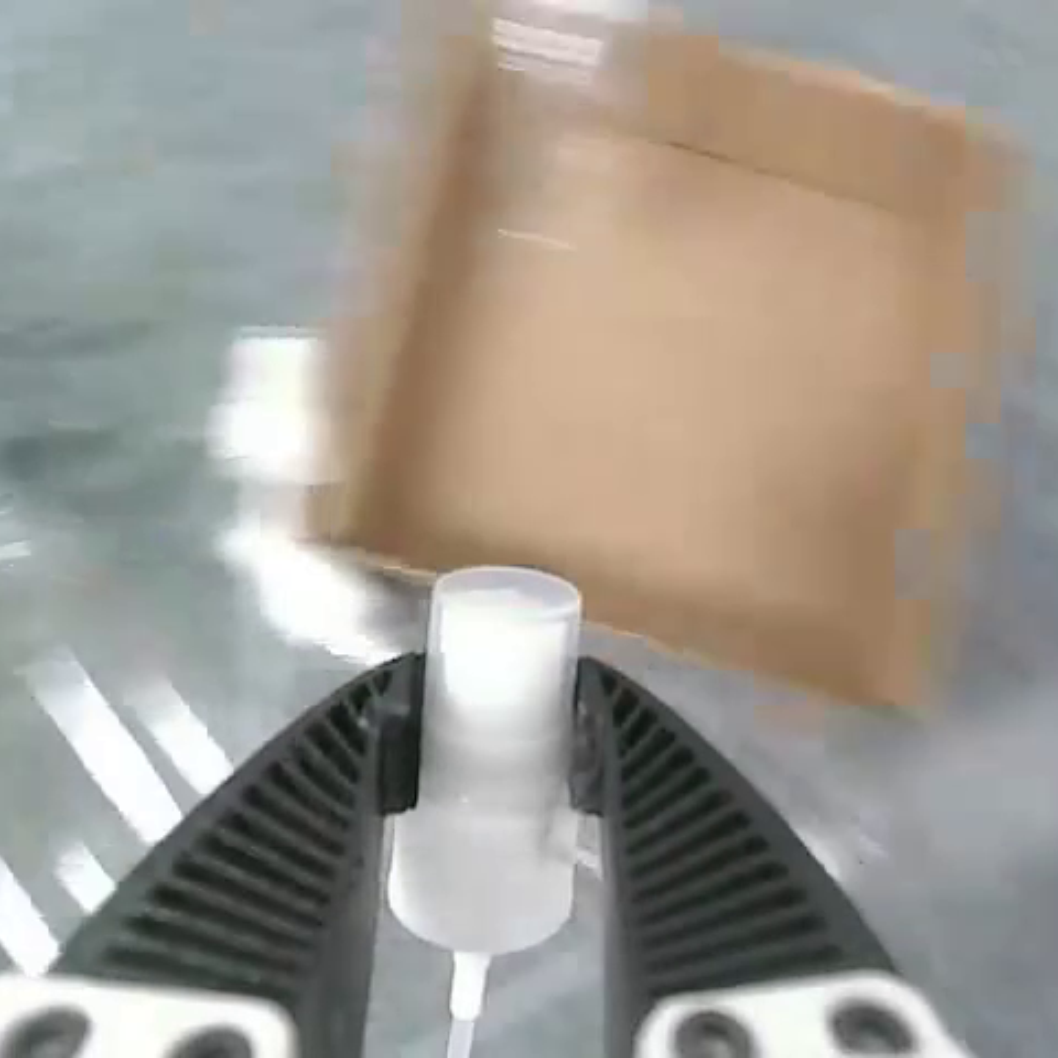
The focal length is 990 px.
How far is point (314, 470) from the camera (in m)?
0.293
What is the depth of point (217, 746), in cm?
28.3
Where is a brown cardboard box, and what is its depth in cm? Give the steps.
Position in the image: (666, 347)
Edges: (383, 250), (968, 420)
Size in pixels = √((968 − 383)² + (420 − 250)²) = 609 px
True size ≈ 18.7 cm
Distance = focal length × true size ÷ size in pixels = 990 × 18.7 ÷ 609 = 30.4 cm
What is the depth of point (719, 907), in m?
0.088
